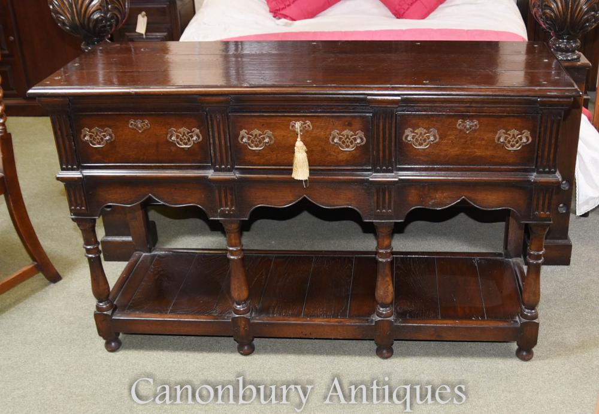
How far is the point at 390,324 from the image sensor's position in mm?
2365

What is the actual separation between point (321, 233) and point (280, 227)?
0.20m

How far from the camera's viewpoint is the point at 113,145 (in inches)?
85.7

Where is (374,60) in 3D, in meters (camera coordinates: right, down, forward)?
(0.23, -0.45, 2.28)

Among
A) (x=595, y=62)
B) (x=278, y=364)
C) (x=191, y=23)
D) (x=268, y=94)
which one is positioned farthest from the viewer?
(x=595, y=62)

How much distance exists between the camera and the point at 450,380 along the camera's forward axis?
2.32m

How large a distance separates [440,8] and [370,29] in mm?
577

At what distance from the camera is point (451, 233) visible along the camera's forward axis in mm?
3205

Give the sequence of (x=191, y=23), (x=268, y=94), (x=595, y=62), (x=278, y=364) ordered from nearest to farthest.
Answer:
(x=268, y=94)
(x=278, y=364)
(x=191, y=23)
(x=595, y=62)

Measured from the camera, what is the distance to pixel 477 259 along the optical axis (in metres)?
2.70

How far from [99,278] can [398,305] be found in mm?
997

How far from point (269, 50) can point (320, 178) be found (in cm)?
57

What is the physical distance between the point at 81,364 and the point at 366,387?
0.96 m

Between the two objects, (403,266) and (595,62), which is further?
(595,62)

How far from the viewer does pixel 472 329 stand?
7.72ft

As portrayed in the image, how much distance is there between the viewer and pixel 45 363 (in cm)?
249

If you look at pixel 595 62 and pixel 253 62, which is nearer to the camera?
pixel 253 62

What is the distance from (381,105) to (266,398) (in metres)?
0.97

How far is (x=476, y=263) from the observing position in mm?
2674

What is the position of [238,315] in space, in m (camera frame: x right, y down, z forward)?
(-0.20, 0.36, 2.41)

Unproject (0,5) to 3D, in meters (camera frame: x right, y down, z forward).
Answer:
(-1.88, -1.27, 4.64)

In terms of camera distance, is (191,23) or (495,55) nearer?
(495,55)

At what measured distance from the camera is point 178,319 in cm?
245
